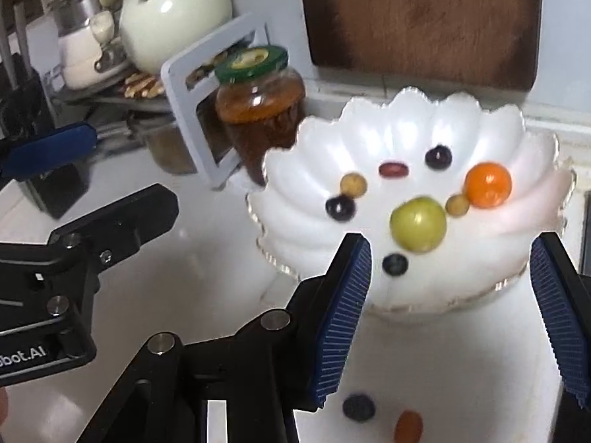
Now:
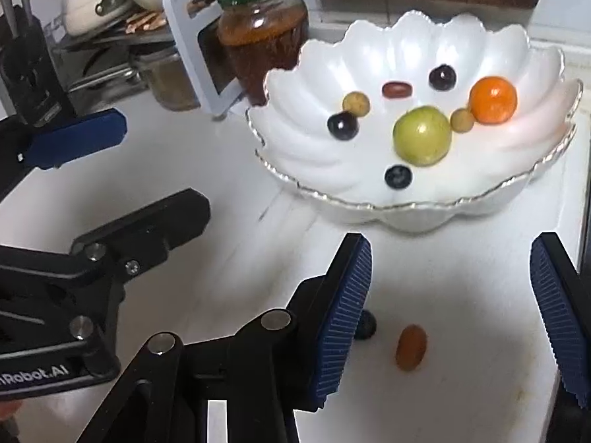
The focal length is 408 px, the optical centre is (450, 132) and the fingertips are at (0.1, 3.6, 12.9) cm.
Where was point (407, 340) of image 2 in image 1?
[404, 425]
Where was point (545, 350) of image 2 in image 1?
[534, 428]
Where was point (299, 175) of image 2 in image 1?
[299, 263]
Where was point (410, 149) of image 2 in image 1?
[407, 238]
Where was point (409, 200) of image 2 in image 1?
[405, 295]
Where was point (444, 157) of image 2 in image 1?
[440, 243]
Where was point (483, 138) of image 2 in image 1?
[477, 222]
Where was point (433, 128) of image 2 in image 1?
[429, 219]
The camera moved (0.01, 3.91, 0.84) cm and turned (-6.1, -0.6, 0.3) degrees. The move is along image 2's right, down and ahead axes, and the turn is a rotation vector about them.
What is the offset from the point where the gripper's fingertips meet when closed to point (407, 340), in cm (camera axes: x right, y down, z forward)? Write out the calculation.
In image 1: (404, 425)
Lens distortion: too large to triangulate
Estimated depth ~ 22.2 cm
Right of the camera ~ -2.6 cm
Down from the camera ~ 12.6 cm
Offset = (right, down, depth) - fingertips = (-2.6, 12.6, 22.2) - (0.1, 3.6, 12.9) = (-2.7, 9.0, 9.3) cm
Between the fingers? no
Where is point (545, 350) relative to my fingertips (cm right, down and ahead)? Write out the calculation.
In image 1: (534, 428)
Lens distortion: too large to triangulate
Estimated depth ~ 22.3 cm
Right of the camera ~ 5.9 cm
Down from the camera ~ 13.6 cm
Offset = (right, down, depth) - fingertips = (5.9, 13.6, 22.3) - (0.1, 3.6, 12.9) = (5.8, 10.0, 9.4) cm
Between the fingers? no
